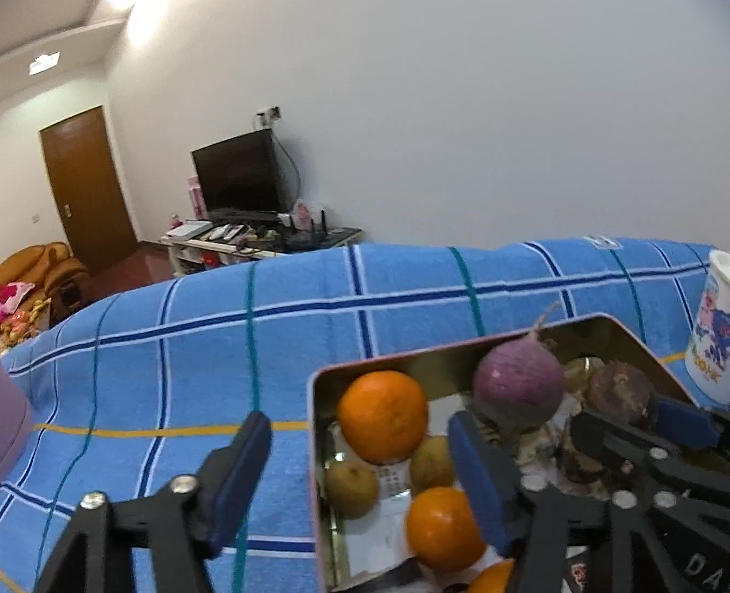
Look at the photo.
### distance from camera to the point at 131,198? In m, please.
3.238 metres or so.

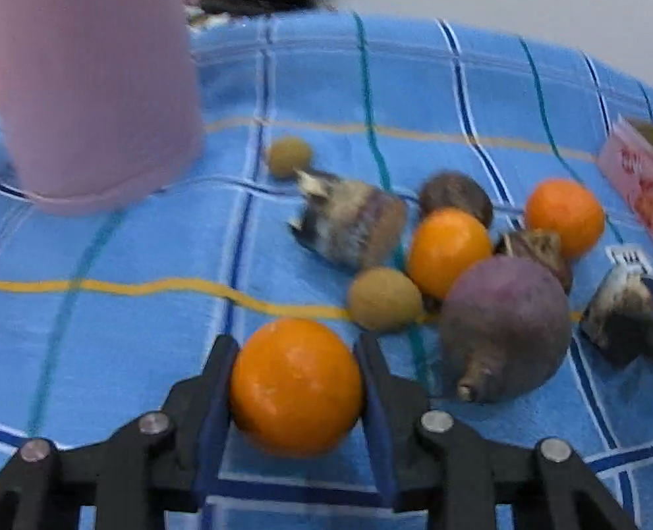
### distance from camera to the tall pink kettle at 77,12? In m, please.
0.134 metres or so.

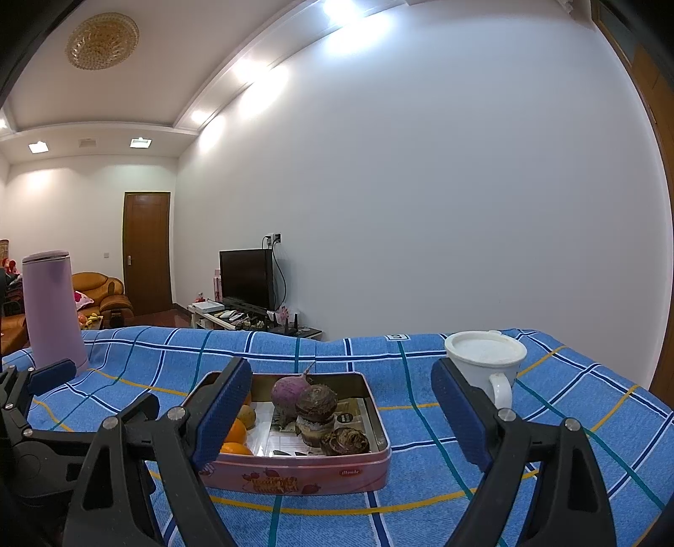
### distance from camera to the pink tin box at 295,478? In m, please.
0.161 metres or so.

